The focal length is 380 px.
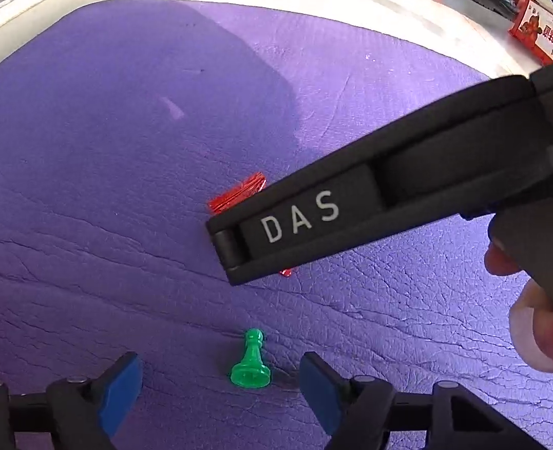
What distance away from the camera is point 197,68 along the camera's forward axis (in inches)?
12.89

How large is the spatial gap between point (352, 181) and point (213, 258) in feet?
0.423

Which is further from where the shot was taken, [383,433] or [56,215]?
[56,215]

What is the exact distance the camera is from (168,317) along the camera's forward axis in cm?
17.0

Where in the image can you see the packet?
(237, 195)

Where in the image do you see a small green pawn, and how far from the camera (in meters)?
(250,361), 0.152 meters

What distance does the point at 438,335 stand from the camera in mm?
189

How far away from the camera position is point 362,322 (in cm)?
18.6

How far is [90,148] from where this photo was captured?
239mm

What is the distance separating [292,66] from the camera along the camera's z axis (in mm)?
353

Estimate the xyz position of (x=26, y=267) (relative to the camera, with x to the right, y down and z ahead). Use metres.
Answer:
(-0.132, 0.020, 0.172)

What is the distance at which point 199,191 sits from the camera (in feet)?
0.740

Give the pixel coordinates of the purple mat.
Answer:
(71, 181)

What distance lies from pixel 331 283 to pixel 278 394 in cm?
6.6

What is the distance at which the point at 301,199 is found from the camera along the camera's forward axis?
0.090 metres

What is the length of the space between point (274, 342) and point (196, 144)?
5.75 inches

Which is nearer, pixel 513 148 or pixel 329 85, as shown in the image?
pixel 513 148

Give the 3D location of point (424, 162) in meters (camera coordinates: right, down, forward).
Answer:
(0.029, -0.012, 0.070)

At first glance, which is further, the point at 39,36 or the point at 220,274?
the point at 39,36

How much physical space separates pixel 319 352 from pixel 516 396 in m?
0.124
